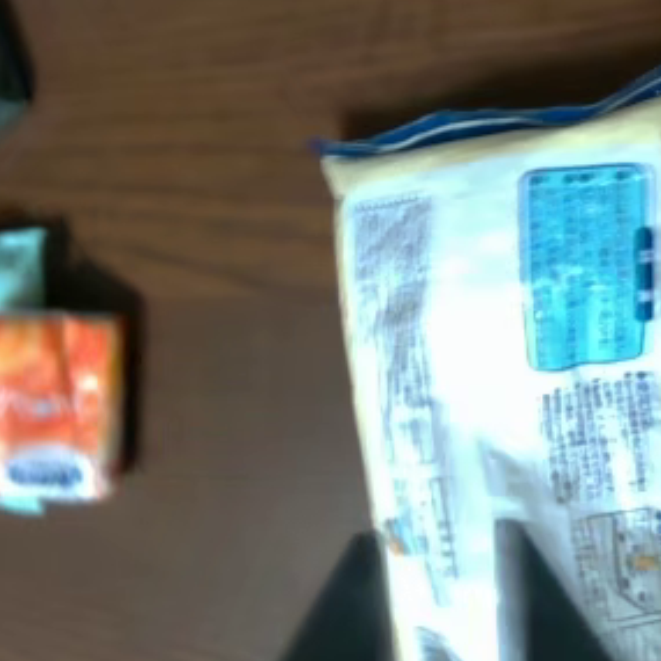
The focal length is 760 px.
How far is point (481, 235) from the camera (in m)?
0.215
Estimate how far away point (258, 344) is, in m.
0.297
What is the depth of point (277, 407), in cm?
29.6
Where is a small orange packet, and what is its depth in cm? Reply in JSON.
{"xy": [47, 351], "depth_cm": 29.1}
